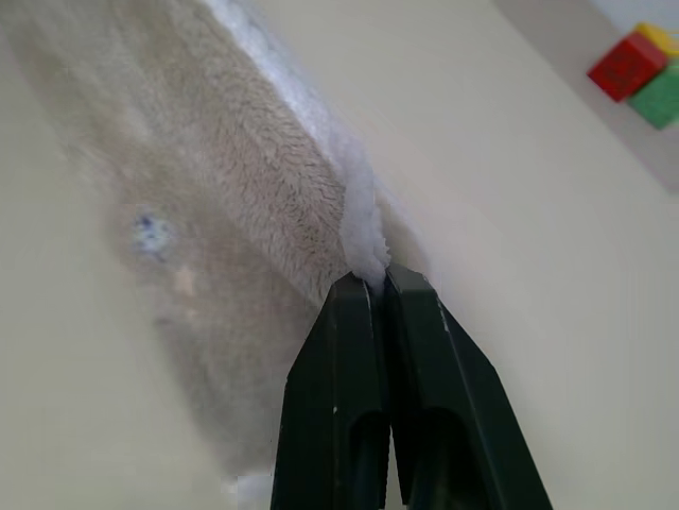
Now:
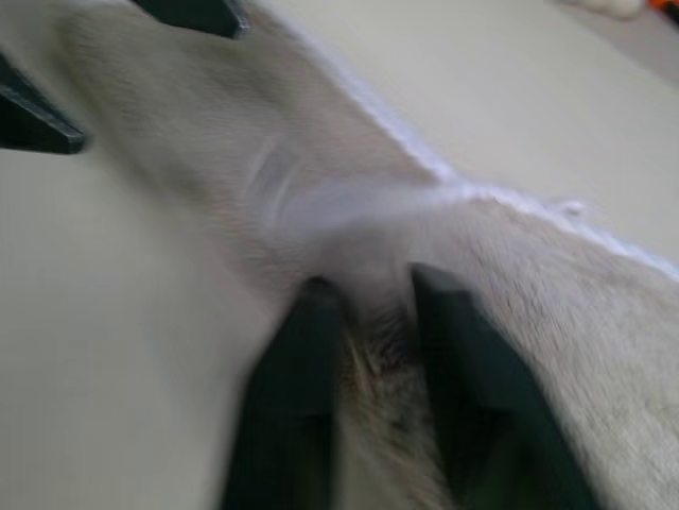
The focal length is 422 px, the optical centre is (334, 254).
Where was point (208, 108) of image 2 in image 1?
out of view
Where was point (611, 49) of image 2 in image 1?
out of view
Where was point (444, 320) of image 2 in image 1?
on the gripper
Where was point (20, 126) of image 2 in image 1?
out of view
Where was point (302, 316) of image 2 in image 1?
on the gripper
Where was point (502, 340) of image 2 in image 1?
on the gripper
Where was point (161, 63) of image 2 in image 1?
out of view
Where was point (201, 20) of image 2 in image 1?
out of view
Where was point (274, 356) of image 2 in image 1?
on the gripper
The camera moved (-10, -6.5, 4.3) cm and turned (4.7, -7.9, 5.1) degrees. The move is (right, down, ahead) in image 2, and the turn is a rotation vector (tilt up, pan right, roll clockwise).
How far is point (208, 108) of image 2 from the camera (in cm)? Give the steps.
Same point in image 1: out of view, so can't triangulate
Estimated depth ≈ 14.5 cm
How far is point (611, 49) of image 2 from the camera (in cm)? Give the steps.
Same point in image 1: out of view, so can't triangulate
Estimated depth ≈ 35.5 cm
